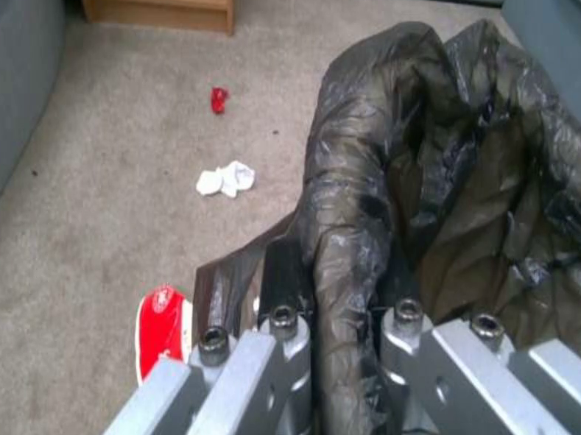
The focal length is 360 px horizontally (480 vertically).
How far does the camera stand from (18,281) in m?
0.58

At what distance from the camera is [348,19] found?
1130 millimetres

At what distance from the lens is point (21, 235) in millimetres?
627

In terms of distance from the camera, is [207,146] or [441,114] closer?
[441,114]

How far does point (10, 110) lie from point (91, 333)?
383 mm

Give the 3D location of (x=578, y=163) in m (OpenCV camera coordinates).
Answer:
(0.130, -0.018, 0.160)

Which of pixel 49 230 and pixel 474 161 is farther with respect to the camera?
pixel 49 230

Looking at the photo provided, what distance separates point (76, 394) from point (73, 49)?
69.6 centimetres

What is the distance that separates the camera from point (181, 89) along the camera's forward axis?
0.88 metres

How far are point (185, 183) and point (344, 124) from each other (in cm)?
62.8

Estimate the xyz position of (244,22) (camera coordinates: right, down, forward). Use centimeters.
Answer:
(-13.6, -43.1, 106.7)

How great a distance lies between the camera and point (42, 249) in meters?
0.62

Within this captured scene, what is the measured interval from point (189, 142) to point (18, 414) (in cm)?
46.4

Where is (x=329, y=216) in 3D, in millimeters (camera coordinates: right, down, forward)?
(13, 0, 122)

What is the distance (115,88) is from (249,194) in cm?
40.2

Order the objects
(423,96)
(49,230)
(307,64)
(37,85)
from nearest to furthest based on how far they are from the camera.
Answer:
(423,96) → (49,230) → (37,85) → (307,64)

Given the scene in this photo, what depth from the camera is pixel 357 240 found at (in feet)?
0.38

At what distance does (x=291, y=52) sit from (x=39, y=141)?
62.4cm

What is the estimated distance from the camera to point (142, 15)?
1.00 meters

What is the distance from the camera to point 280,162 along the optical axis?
78.4cm

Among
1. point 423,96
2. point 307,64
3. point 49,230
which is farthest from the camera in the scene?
point 307,64

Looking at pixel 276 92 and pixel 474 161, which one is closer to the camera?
pixel 474 161

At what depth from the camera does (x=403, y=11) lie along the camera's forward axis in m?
1.19
